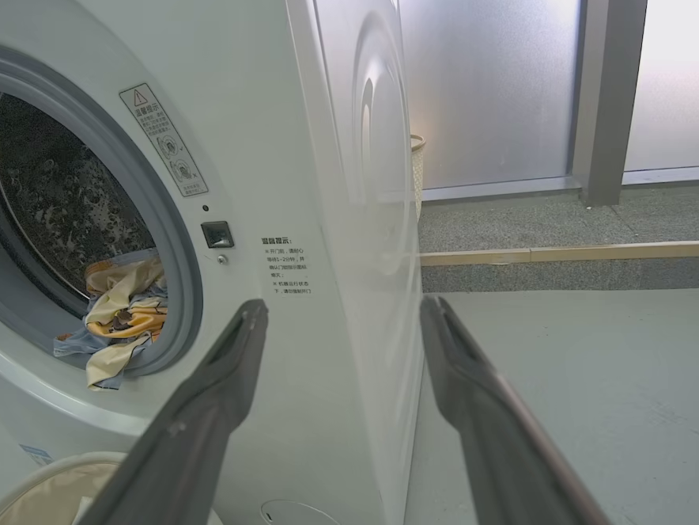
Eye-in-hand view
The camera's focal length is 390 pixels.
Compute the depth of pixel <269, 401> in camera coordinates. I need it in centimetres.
Looks like 36.0 centimetres.

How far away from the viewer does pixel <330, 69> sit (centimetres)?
Looks like 25.1 centimetres.

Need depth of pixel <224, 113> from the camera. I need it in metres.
Maybe 0.235 metres.

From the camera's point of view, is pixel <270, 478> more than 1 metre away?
nope

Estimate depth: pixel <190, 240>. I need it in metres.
It's roughly 0.314 metres from the lens.

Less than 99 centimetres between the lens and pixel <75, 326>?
yep

